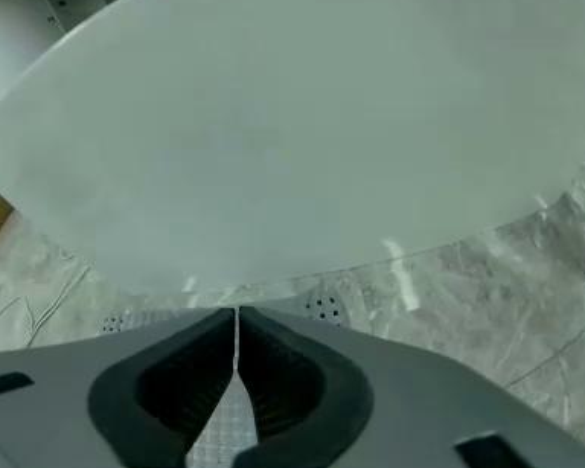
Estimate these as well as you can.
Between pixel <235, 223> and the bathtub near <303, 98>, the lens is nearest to the bathtub near <303, 98>.
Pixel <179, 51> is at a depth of 0.143 meters.
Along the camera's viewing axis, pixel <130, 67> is 0.141 meters out.
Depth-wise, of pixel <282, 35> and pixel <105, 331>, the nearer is pixel <282, 35>.
